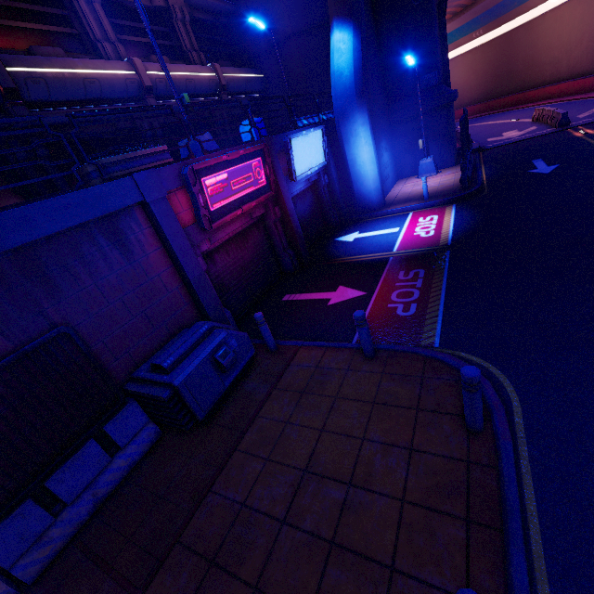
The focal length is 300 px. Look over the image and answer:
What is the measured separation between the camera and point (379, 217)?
14.7 m

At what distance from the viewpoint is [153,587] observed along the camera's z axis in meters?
3.73

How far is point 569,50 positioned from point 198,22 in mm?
34419

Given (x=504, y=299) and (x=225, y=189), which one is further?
(x=225, y=189)

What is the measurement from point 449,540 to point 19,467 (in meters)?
5.80

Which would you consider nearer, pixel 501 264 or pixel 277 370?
pixel 277 370

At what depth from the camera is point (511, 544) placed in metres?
3.04

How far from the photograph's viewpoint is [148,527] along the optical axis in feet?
14.5

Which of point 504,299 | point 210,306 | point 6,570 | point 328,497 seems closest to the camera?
point 328,497

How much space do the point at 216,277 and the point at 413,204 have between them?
1019 centimetres

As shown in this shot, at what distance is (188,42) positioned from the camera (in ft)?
49.5

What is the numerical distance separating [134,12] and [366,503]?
19.6m

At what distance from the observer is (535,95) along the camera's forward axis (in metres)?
32.5

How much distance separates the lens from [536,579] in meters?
2.91

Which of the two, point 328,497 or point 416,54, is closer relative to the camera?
point 328,497

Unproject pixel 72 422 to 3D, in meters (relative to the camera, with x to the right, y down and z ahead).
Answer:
(-4.00, 2.24, 5.30)

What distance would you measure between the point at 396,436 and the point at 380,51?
20997 millimetres

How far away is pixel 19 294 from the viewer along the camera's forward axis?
4.76 meters

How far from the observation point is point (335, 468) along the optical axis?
430 cm

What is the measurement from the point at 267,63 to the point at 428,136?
11.0 metres

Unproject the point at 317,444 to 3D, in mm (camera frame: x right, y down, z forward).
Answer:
(333, 2345, 4734)

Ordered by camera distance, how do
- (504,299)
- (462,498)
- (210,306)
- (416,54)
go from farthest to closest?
(416,54)
(210,306)
(504,299)
(462,498)

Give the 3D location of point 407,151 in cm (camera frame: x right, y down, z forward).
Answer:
(707, -926, 1894)
